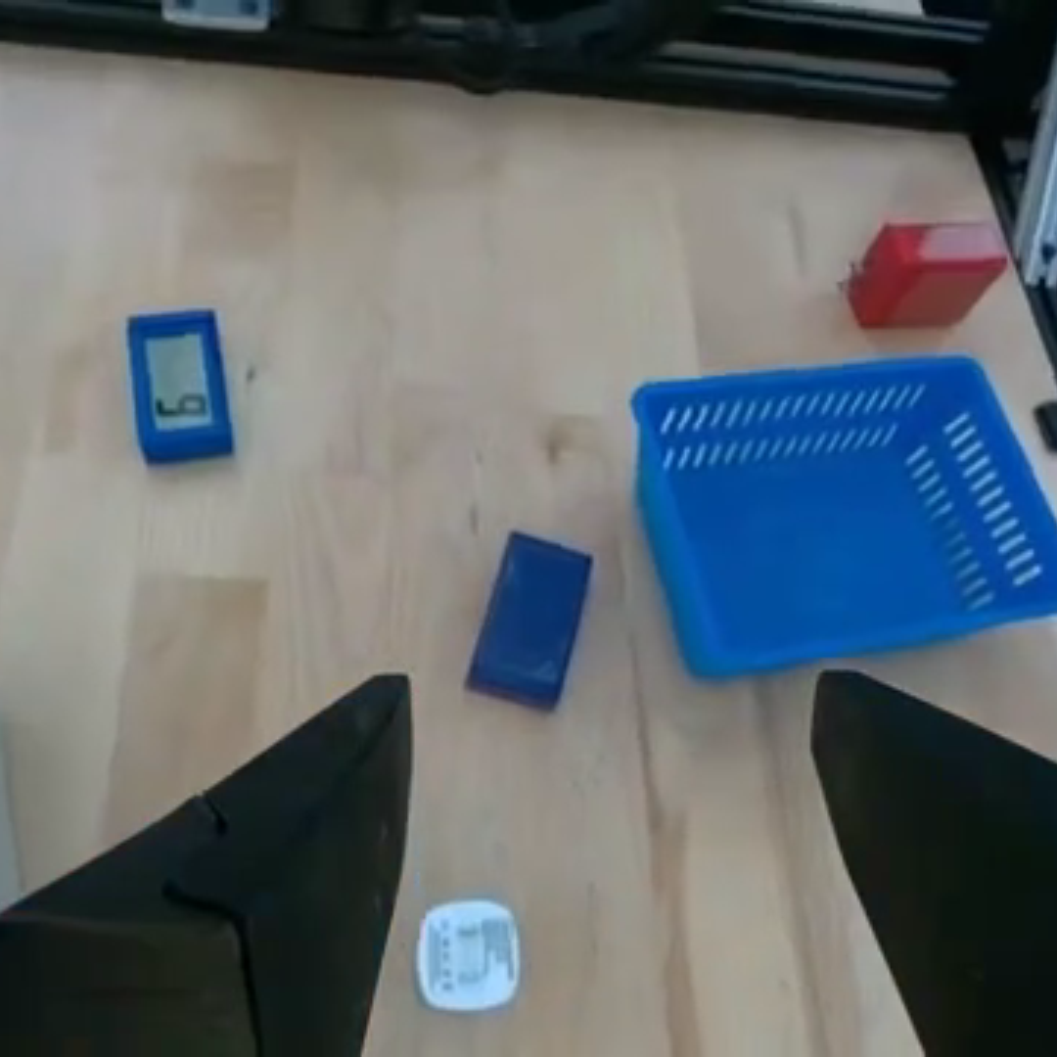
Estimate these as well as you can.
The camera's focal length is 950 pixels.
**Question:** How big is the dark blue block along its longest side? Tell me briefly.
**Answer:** 0.063 m or so.

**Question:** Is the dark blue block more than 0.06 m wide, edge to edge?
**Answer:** No.

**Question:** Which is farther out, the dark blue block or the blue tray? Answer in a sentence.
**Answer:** My answer is the blue tray.

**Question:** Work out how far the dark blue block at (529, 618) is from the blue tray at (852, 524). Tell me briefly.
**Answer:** About 0.155 m apart.

